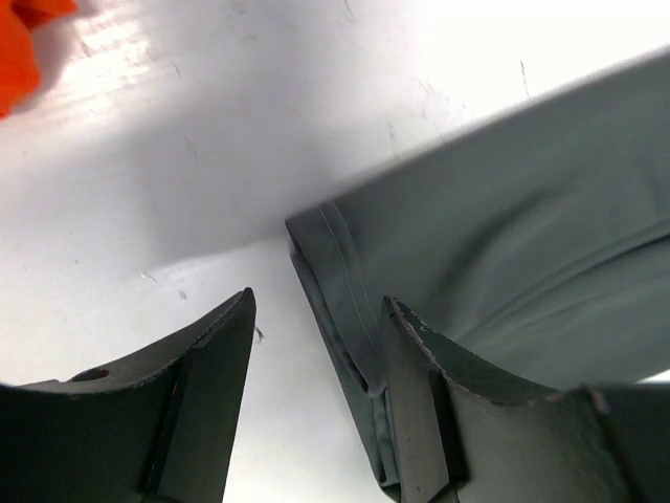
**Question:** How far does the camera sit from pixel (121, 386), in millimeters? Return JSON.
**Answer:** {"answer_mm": 65}

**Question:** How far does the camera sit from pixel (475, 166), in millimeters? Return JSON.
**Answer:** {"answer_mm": 188}

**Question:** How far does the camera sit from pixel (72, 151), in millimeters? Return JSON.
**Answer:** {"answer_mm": 140}

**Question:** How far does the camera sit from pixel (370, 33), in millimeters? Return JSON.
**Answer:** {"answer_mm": 151}

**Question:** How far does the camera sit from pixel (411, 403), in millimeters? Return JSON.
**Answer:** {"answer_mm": 94}

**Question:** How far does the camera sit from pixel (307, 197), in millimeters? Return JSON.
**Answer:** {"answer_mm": 173}

